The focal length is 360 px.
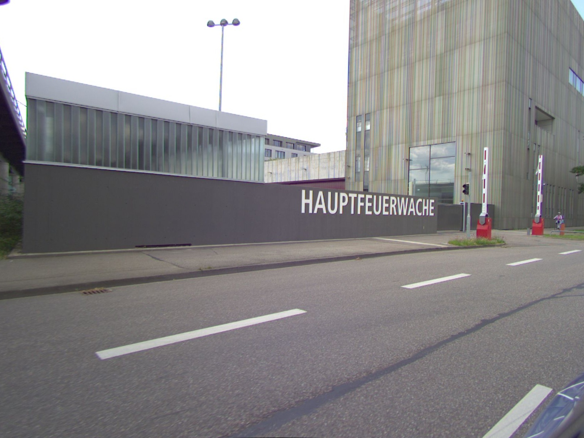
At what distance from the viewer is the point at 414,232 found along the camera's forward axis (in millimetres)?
22751

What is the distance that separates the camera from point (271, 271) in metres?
9.32

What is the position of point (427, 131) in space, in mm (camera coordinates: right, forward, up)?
(13827, 37641, 8586)

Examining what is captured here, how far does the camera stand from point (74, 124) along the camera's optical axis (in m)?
10.3

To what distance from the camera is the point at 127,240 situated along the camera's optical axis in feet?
37.6

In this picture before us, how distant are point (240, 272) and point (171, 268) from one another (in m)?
1.72

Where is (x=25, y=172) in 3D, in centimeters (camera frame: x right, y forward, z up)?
(-727, 958, 122)

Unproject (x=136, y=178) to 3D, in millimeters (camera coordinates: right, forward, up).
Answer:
(-5054, 11542, 1269)

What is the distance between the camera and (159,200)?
1205cm

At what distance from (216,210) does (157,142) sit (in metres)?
3.14

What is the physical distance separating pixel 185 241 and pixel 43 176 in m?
4.70

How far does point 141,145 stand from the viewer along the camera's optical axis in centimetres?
1163

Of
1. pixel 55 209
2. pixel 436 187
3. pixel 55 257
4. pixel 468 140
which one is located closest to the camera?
pixel 55 257

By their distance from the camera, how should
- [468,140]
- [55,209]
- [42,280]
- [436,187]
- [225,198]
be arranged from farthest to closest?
1. [436,187]
2. [468,140]
3. [225,198]
4. [55,209]
5. [42,280]

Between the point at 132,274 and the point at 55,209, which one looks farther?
the point at 55,209

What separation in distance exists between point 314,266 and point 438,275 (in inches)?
128

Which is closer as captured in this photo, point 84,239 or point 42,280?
point 42,280

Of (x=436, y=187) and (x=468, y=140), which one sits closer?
(x=468, y=140)

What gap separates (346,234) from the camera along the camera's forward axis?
18.6m

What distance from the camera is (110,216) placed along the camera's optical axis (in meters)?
11.1

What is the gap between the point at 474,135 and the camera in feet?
112

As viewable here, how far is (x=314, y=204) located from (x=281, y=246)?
356 cm

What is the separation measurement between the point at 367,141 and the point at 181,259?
120 ft
